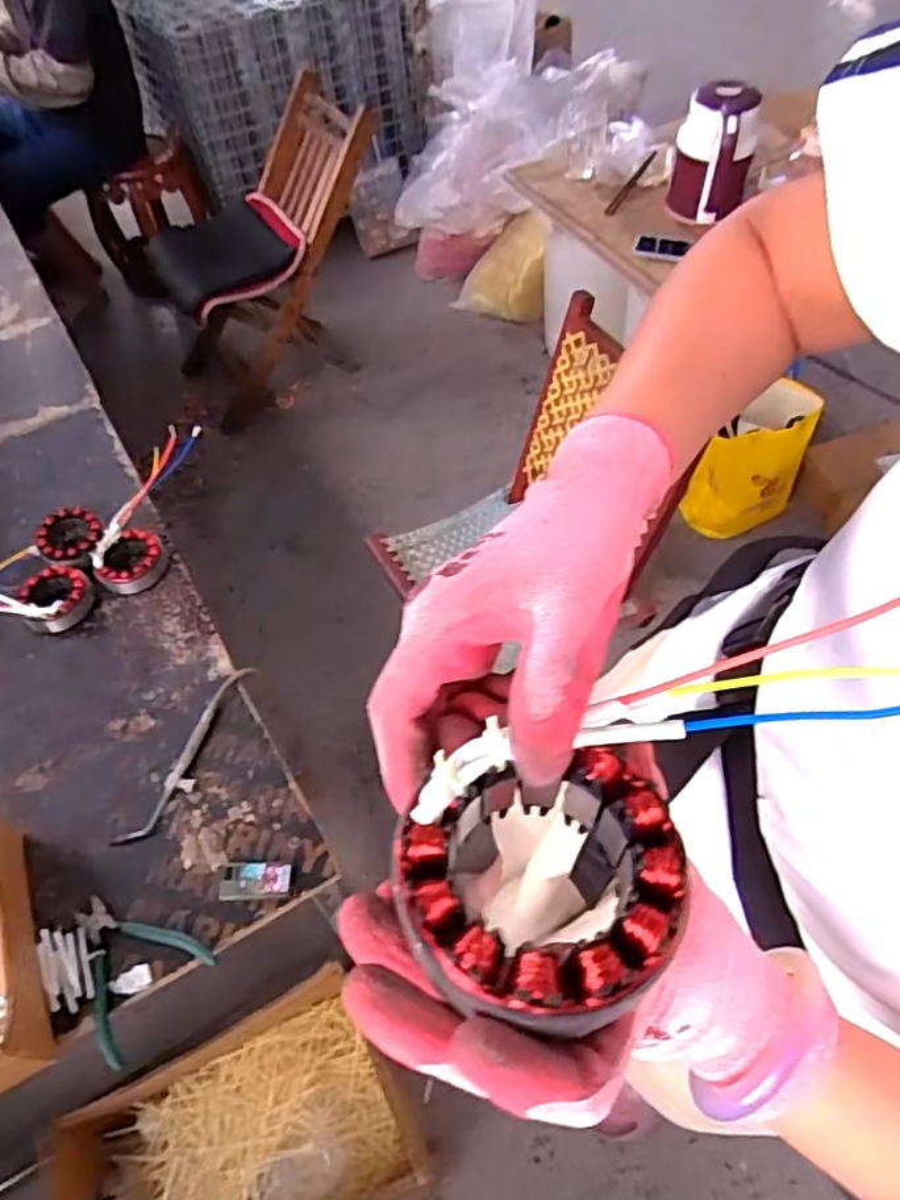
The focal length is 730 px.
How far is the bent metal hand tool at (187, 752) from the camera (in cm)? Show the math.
Edge pixels: (253, 669), (130, 844)
Real span parallel to the image plane ≈ 23.8 cm
Apparent span = √((253 − 130)² + (844 − 669)²) = 214 px
Distance from the camera = focal length × real span ÷ apparent span = 730 × 23.8 ÷ 214 = 81.2 cm
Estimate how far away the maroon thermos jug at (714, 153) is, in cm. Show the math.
Edge pixels: (726, 80), (701, 226)
Real span parallel to the image plane ≈ 29.8 cm
Apparent span = √((726 − 701)² + (226 − 80)²) = 148 px
Distance from the camera = focal length × real span ÷ apparent span = 730 × 29.8 ÷ 148 = 147.0 cm
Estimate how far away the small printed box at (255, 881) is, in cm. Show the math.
Edge pixels: (219, 882), (291, 882)
Real span parallel to the image plane ≈ 7.1 cm
Apparent span = 291 − 219 = 72 px
Distance from the camera = focal length × real span ÷ apparent span = 730 × 7.1 ÷ 72 = 72.0 cm
